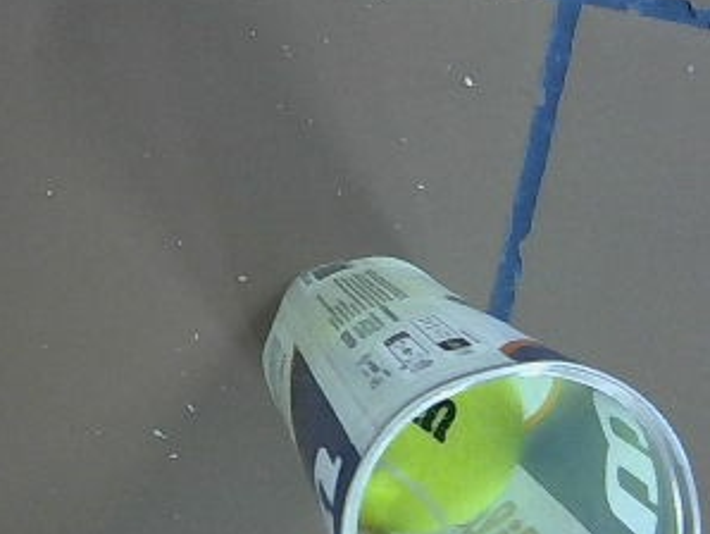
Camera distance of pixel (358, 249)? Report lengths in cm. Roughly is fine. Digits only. 44
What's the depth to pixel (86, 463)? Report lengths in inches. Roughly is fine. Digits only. 17
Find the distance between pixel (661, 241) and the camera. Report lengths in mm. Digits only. 463
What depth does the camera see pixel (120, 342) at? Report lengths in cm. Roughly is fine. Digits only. 43
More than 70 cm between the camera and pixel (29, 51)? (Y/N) N
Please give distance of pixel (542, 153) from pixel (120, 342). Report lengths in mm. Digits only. 183
